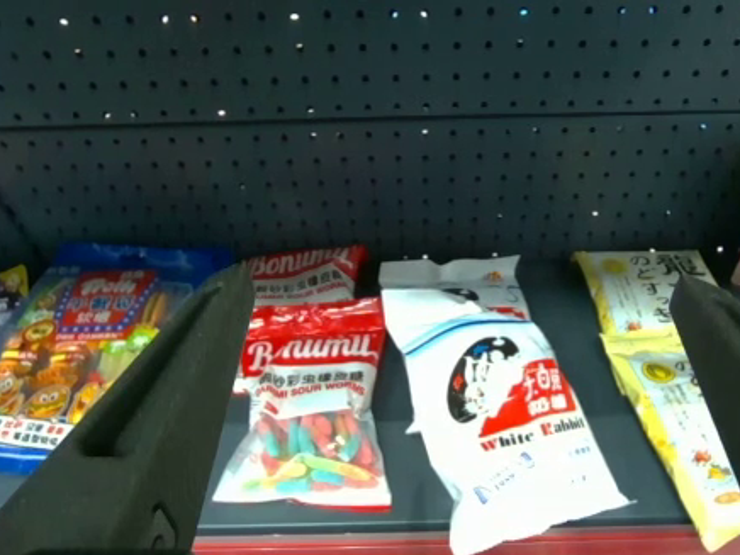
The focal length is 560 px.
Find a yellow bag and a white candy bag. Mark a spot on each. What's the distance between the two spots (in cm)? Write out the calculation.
Yellow bag: at (672, 391), depth ≈ 45.4 cm
White candy bag: at (511, 408), depth ≈ 41.4 cm
Gap in the image plane ≈ 13.9 cm
Depth gap = 45.4 - 41.4 = 4.0 cm
Total distance = sqrt(gap in the image plane^2 + depth gap^2) = sqrt(13.9^2 + 4.0^2) = 14.5 cm
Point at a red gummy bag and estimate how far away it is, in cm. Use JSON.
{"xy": [308, 408], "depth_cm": 43.4}
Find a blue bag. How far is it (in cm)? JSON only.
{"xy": [53, 347], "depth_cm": 46.3}
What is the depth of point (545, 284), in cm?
57.3
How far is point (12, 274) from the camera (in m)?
0.543
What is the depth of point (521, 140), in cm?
49.7
